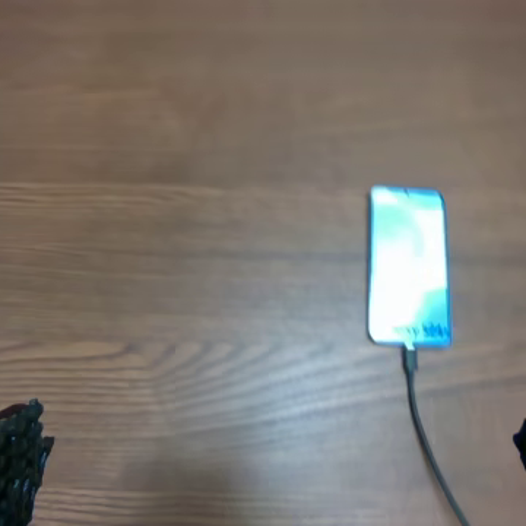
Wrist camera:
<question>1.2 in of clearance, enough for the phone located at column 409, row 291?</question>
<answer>No.</answer>
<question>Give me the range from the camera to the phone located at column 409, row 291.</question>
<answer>Roughly 44.8 cm.</answer>
